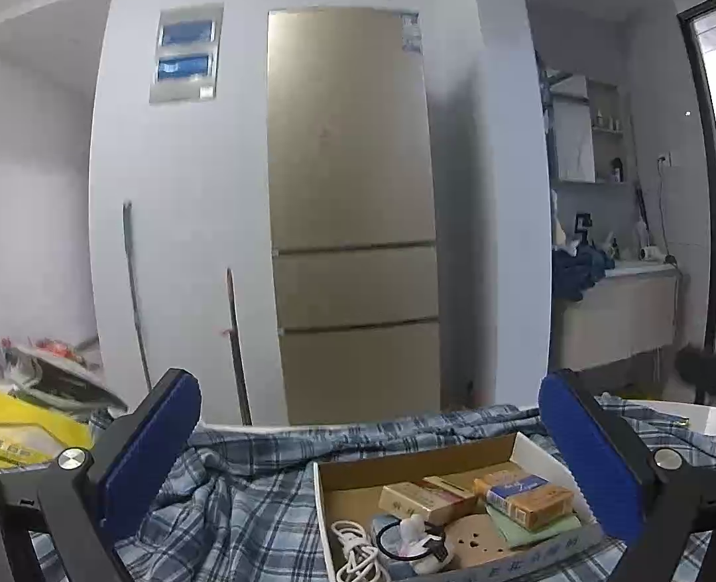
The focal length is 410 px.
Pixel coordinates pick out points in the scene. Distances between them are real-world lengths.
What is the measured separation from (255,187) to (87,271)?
222.3 cm

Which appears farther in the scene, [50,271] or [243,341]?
[50,271]

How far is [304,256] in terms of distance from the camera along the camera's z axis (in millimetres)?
1245

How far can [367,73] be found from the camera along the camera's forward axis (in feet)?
3.893

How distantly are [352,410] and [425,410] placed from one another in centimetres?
25.7

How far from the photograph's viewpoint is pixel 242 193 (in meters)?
1.674

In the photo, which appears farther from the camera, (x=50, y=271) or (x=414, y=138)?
(x=50, y=271)

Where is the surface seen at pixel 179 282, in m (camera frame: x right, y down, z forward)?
(-0.787, -0.027, 1.685)

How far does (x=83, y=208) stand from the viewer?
282.1cm

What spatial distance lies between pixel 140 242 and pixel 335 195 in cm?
99.9

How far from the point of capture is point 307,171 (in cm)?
120.9

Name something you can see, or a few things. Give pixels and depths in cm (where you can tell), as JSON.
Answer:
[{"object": "tall tan fridge", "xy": [352, 217], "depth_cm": 124.9}, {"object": "blue plaid cloth", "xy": [239, 535], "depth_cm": 31.3}, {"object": "vanity", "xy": [617, 317], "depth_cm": 150.3}, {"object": "round tan disc", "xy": [475, 535], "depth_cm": 30.8}, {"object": "yellow bag", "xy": [14, 436]}, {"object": "white cable", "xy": [355, 555]}]

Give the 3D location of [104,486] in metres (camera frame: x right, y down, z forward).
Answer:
(-0.053, 0.042, 0.066)

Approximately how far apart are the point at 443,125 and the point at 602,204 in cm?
98.6

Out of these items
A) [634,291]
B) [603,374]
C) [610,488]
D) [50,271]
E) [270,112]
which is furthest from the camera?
[50,271]

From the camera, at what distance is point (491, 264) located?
1.461 metres

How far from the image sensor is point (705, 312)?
1.509 meters

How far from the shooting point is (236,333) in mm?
1443
